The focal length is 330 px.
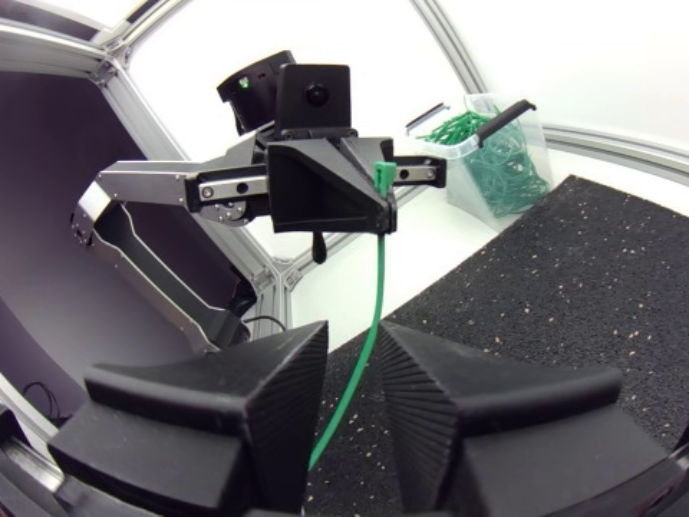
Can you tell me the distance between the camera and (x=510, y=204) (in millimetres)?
464

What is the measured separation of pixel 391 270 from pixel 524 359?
1.120 feet

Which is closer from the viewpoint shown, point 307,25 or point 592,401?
point 592,401

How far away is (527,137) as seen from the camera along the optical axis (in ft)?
1.373

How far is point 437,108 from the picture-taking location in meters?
0.625

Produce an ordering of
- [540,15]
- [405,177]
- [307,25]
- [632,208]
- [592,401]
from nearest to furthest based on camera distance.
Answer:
1. [592,401]
2. [405,177]
3. [632,208]
4. [540,15]
5. [307,25]

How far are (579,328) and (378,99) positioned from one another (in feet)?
2.198

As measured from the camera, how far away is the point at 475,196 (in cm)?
47.1

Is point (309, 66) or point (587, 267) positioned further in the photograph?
point (587, 267)

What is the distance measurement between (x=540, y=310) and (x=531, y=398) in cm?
34.7

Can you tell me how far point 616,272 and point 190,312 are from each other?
53.2cm

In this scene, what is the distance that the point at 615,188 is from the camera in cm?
35.8

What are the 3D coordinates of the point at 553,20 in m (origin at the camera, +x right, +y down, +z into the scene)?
(0.356, -0.405, 0.360)

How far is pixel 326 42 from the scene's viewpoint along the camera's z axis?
65.2cm

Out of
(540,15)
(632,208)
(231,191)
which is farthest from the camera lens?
(540,15)

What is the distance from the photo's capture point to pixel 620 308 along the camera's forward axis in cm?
24.9

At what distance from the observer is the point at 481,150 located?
0.415 m

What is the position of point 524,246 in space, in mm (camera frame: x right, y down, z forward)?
(256, -15, 416)

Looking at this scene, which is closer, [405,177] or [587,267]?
[405,177]

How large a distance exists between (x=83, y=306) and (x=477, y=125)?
1.526 metres

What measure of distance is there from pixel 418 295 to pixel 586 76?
0.495 metres

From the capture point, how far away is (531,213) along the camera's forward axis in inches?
17.90

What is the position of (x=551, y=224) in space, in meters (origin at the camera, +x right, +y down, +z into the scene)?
(0.303, -0.046, 0.407)
